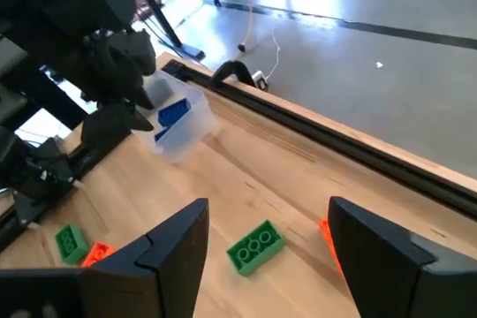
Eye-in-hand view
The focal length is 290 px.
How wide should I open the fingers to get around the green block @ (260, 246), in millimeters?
36 mm
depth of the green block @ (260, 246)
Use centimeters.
33.5 cm.
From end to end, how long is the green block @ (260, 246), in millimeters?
It measures roughly 64 mm.
